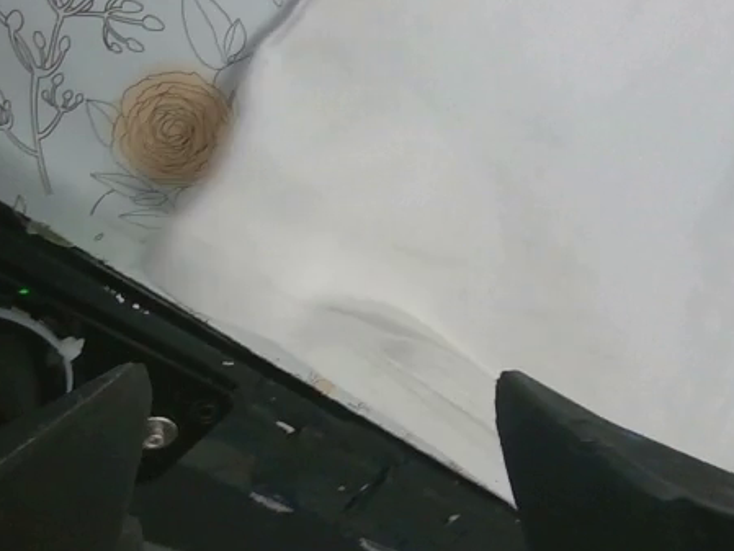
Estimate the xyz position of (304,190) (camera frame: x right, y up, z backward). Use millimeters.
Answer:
(-23, 31, -233)

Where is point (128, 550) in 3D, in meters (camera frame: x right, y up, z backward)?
(-0.060, -0.069, -0.155)

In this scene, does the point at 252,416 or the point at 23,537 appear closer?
the point at 23,537

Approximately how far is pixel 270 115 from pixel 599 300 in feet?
0.608

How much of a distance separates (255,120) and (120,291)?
84 mm

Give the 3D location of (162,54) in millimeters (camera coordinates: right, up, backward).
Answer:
(-62, 67, -193)

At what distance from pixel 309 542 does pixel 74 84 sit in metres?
0.278

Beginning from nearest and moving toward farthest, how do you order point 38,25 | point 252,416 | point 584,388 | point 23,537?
point 23,537
point 38,25
point 252,416
point 584,388

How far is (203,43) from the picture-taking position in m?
0.195

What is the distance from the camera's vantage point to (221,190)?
0.731ft

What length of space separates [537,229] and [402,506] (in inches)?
7.29

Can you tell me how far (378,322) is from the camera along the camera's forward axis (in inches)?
10.99

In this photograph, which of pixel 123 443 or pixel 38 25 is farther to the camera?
pixel 38 25

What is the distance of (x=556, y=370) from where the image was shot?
33.4 cm

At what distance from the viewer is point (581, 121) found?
0.824 feet

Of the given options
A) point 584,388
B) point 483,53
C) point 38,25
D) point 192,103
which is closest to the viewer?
point 38,25

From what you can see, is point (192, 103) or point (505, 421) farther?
point (192, 103)

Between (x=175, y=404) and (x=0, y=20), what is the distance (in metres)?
0.160

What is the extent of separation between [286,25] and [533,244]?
0.140m

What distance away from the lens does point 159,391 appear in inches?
10.33

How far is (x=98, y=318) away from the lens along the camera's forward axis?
0.786ft

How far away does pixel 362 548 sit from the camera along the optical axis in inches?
14.96

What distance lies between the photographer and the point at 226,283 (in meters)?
0.244
